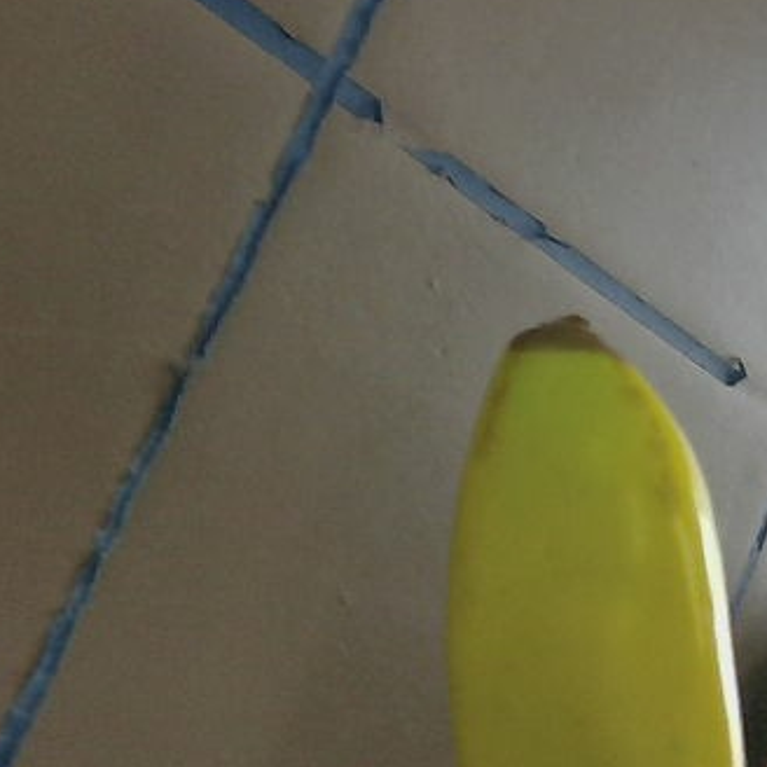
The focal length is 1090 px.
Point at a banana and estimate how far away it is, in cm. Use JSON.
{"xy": [595, 686], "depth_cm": 12.8}
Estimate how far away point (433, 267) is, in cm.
42.3
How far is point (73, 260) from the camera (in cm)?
32.3
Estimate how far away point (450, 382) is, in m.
0.442
